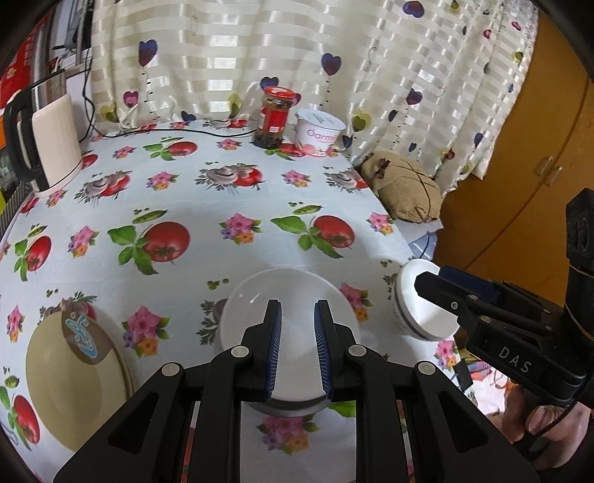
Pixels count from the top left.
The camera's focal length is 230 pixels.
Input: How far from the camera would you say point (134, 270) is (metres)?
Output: about 0.23 metres
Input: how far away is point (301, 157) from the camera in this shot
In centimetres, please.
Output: about 48 centimetres
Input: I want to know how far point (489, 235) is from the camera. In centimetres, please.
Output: about 67 centimetres
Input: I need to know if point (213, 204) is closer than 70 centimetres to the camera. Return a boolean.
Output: true
